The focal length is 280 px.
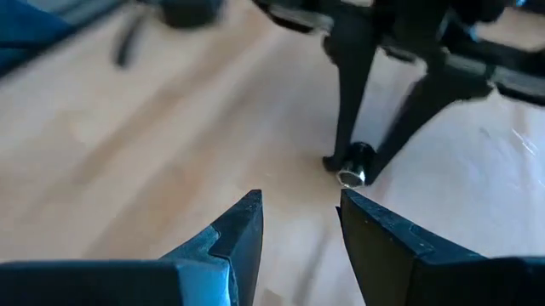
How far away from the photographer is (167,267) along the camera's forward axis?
0.04 metres

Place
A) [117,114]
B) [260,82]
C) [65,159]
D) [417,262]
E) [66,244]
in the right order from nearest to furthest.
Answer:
1. [417,262]
2. [66,244]
3. [65,159]
4. [117,114]
5. [260,82]

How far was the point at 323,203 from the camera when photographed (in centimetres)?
16.4

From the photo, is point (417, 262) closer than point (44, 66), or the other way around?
point (417, 262)

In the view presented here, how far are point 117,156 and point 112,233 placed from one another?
4.9 cm

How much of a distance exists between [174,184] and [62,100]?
0.11 meters

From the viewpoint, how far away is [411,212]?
0.544ft

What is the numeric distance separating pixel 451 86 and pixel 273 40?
167mm

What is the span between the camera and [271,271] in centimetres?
14.1

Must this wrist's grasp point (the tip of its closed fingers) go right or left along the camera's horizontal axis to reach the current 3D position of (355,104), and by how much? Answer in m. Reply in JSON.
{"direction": "right", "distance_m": 0.032}

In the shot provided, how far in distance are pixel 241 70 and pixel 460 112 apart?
0.18 meters

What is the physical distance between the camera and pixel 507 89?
12.5 cm

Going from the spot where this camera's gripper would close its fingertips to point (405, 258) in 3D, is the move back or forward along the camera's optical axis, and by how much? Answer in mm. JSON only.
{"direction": "back", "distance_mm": 49}

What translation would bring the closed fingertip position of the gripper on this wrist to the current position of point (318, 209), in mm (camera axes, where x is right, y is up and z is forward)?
(14, -14, 53)

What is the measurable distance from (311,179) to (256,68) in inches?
4.33

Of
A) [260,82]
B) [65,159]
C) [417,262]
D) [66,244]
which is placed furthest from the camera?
[260,82]

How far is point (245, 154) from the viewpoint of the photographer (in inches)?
7.06

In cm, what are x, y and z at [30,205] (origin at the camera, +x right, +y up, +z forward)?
(-13.5, -2.8, 14.9)

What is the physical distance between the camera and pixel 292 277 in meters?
0.14

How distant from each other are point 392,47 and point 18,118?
23.5 cm

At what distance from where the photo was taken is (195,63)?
0.738 ft

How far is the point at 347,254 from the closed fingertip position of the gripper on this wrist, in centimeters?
5.9

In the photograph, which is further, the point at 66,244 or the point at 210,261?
the point at 66,244

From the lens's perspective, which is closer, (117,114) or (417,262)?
(417,262)

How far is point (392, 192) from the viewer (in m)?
0.17

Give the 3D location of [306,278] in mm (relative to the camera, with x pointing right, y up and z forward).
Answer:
(14, -63, 140)

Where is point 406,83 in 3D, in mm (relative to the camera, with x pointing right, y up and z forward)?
(109, 60, 232)
